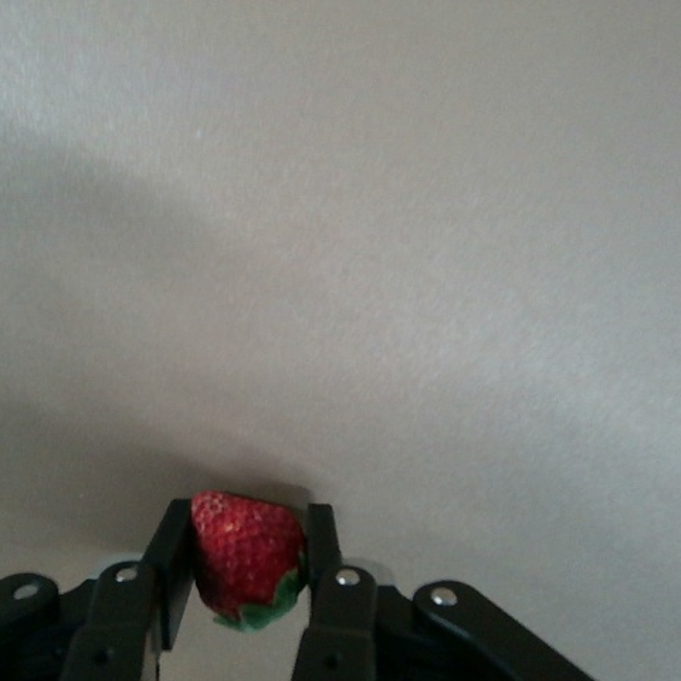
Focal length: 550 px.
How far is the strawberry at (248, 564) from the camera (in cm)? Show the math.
True size: about 3.2 cm
Edges: (248, 498), (248, 630)
Apparent size = 630 - 498 = 132 px
Depth = focal length * true size / apparent size = 550 * 3.2 / 132 = 13.3 cm
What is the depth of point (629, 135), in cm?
15.4
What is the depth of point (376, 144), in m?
0.149
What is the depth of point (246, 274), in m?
0.151
